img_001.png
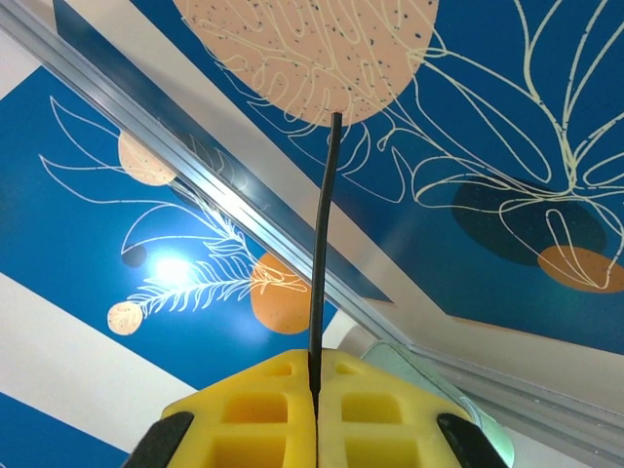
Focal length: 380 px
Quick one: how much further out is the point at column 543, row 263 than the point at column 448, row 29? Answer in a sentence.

Taking the point at column 448, row 29 as the reference, the point at column 543, row 263 is farther away by 0.113 meters.

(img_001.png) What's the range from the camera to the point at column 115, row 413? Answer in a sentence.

Relative to the camera, the point at column 115, row 413 sits at a depth of 0.566 meters.

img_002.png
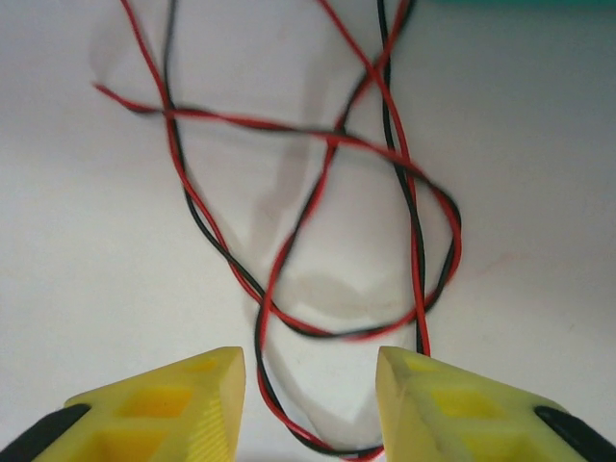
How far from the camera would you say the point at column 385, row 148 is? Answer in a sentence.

The point at column 385, row 148 appears at a camera distance of 0.189 meters.

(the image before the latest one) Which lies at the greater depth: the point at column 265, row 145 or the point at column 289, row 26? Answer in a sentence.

For the point at column 265, row 145 versus the point at column 289, row 26, the deeper object is the point at column 265, row 145.

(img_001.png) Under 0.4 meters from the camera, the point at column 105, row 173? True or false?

false

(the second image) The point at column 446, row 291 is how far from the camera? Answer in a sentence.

The range from the camera to the point at column 446, row 291 is 0.184 meters.

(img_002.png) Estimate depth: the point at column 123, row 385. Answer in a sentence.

In camera coordinates, the point at column 123, row 385 has a depth of 0.072 meters.

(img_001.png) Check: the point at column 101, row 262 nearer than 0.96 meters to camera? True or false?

true

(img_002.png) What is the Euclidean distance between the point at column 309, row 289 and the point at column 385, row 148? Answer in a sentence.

The estimated distance from the point at column 385, row 148 to the point at column 309, row 289 is 0.082 meters.

